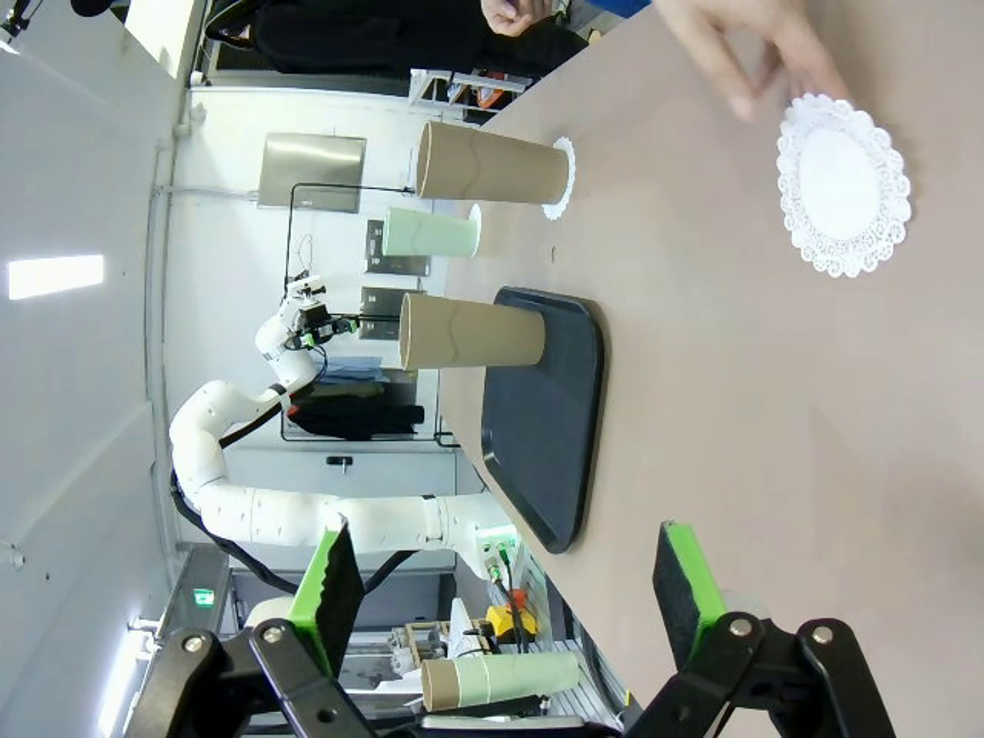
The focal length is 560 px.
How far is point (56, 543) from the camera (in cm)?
211.8
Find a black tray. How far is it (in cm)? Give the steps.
Pixel: (538, 408)
Edge pixels: (527, 523), (553, 294)
Span in the image = sqrt((553 - 527)^2 + (523 - 294)^2) = 230 px
Actual span: about 26.2 cm
Distance = focal length * actual span / span in the image = 560 * 26.2 / 230 = 63.8 cm
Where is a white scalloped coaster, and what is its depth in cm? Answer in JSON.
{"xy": [846, 188], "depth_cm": 23.8}
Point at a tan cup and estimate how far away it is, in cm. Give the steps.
Pixel: (446, 331)
Edge pixels: (472, 302), (472, 365)
Span in the image = 365 - 302 = 63 px
Actual span: about 7.0 cm
Distance = focal length * actual span / span in the image = 560 * 7.0 / 63 = 62.2 cm
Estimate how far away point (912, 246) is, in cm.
20.1
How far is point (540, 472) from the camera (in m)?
0.624
